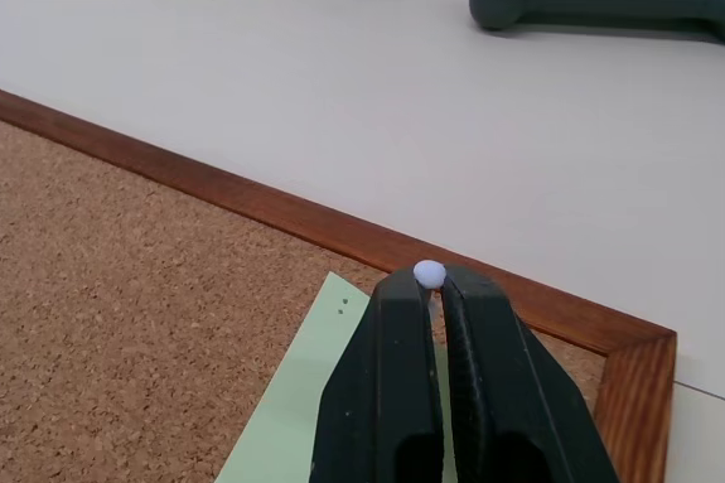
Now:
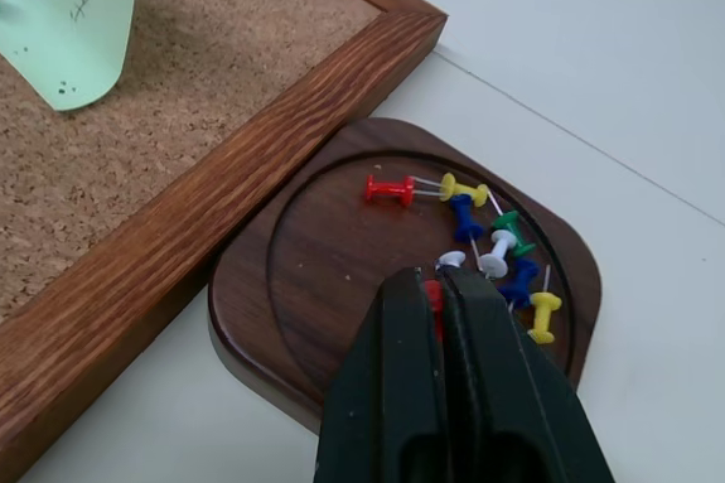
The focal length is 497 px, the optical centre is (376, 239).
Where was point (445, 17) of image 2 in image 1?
[674, 337]
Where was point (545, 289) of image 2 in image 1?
out of view
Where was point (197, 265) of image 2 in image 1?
out of view
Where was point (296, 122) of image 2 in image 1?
out of view
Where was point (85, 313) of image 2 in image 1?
out of view
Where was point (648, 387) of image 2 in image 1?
out of view
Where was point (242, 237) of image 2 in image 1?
out of view
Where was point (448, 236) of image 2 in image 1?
out of view
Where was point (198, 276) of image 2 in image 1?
out of view
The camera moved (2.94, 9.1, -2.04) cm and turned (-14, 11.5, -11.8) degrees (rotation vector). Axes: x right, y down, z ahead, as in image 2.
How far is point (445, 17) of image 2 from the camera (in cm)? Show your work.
In image 1: (674, 337)
Lens distortion: small
Corrected for the turn = (674, 337) rotated by (14, -11.5, 11.8) degrees = (535, 254)
Disparity in y = 254 − 17 = 237 px
Pixels from centre = 254 − 239 = 15 px
Depth = (focal length × move down − pixels from centre × move ahead) / disparity = (497 × 9.1 − 15 × (-2.04)) / 237 = (4522.7 − (-30.6)) / 237 = 4553.3 / 237 = 19.2 cm
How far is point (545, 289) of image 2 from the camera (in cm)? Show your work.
In image 1: out of view, so can't triangulate
Depth ≈ 13.9 cm
